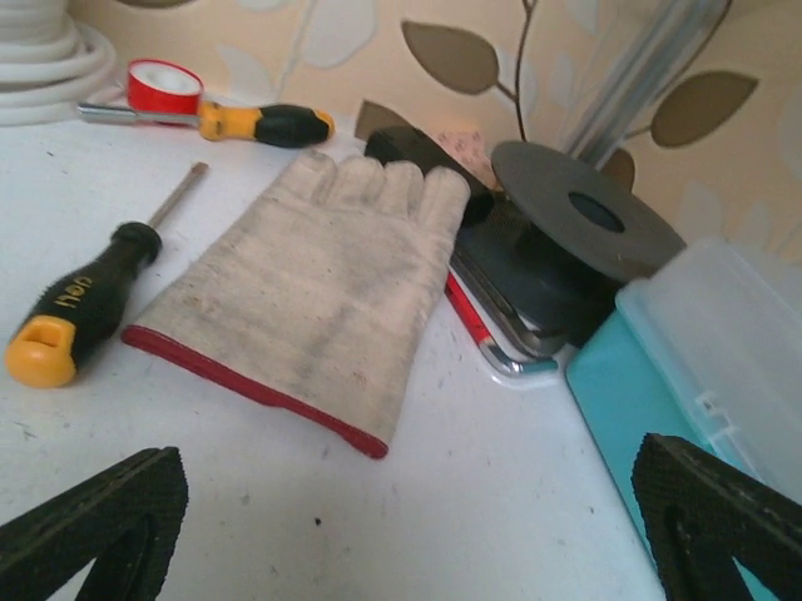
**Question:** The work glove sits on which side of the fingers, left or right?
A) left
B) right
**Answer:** A)

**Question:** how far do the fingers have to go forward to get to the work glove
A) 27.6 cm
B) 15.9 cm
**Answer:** B)

